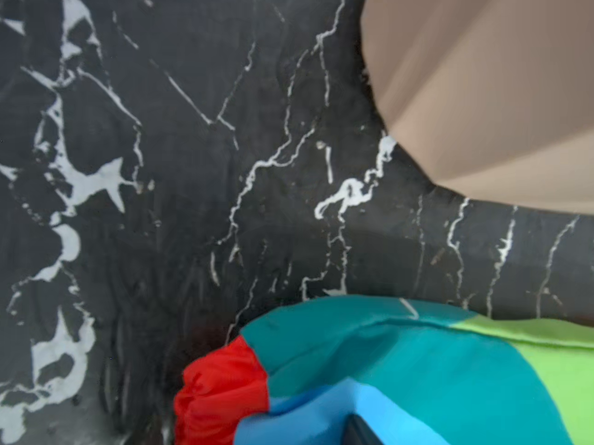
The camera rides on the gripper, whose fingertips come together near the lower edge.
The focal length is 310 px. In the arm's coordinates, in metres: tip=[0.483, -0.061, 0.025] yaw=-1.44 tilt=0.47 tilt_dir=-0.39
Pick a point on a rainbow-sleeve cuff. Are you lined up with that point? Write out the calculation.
Rainbow-sleeve cuff: pixel (210, 418)
Spot straight below the gripper: (248, 411)
Gap right in the image ≈ -0.015 m
Gap up in the image ≈ 0.012 m, ignoring height (the point only appears below the landing spot because of the viewpoint)
Image right, in the arm's axes = (cos(yaw), sin(yaw)) = (cos(-1.44), sin(-1.44)) = (0.130, -0.991)
Image up, in the arm's axes = (-sin(yaw), cos(yaw)) = (0.991, 0.130)
Move = gap right × image right + gap up × image up = -0.015 × (0.130, -0.991) + 0.012 × (0.991, 0.130) = (0.010, 0.016) m
New position = tip + move = (0.483, -0.061) + (0.010, 0.016) = (0.493, -0.045) m
Distance to move = √(0.010² + 0.016²) = 0.019 m
Lined up (within 0.02 m)? 0.019 < 0.02, so yes
